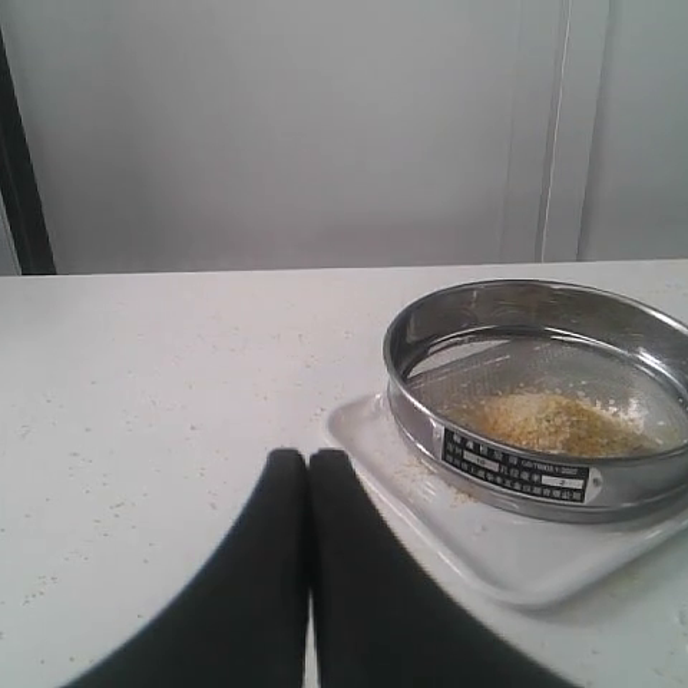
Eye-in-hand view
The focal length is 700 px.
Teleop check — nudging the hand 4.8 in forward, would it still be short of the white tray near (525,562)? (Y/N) Y
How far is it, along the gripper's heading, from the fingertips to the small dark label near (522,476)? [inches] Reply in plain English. 8.4 in along the approach axis.
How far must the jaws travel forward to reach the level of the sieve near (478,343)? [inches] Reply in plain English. Approximately 14.8 in.
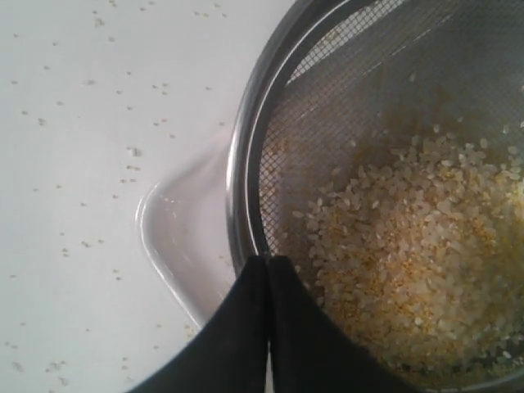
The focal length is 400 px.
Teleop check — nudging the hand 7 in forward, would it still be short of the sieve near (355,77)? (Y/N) N
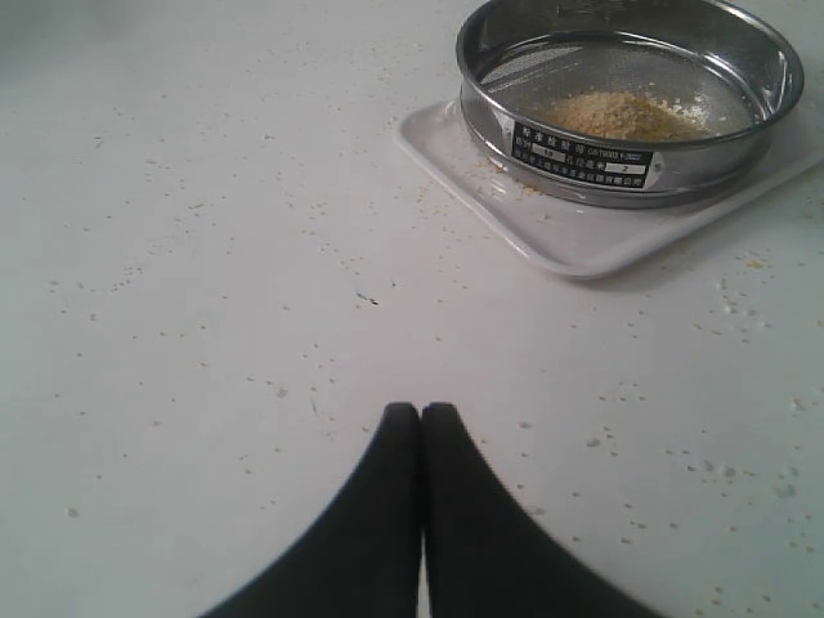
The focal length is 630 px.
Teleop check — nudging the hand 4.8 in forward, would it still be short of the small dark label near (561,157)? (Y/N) Y
